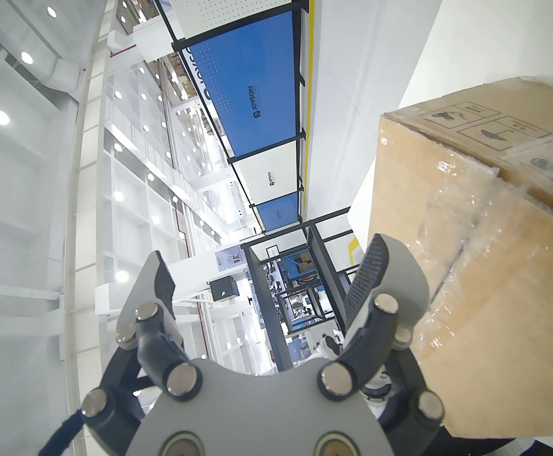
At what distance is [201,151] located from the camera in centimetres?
599.1

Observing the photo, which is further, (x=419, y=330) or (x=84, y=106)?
(x=84, y=106)

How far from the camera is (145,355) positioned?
6.6 centimetres

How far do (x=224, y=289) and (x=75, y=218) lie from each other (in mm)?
2644

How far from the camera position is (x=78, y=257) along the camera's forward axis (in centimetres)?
280.0

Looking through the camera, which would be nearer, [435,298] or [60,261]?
[435,298]

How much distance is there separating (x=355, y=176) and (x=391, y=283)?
2.132 meters

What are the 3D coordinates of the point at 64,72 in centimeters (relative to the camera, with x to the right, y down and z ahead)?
(-372.6, -281.1, 325.7)

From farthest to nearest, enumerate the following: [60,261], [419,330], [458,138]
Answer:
[60,261] > [419,330] > [458,138]

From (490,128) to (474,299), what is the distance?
12.2cm

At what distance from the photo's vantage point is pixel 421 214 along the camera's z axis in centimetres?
17.3

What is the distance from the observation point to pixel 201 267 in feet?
12.918

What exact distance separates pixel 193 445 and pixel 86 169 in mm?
4469

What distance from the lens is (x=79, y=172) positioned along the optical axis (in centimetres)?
319.0

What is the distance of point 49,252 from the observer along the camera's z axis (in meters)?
2.766

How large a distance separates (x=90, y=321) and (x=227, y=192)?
4268 millimetres

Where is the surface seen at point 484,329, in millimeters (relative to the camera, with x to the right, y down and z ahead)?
(157, 74, 144)

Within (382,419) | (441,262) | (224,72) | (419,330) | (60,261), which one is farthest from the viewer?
(60,261)

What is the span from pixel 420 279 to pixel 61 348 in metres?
4.071

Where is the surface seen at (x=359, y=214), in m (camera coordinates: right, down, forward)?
(0.289, -0.045, 0.696)

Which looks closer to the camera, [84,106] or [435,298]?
[435,298]

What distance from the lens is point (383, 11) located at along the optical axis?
0.987 metres

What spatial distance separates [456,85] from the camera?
23.9 centimetres
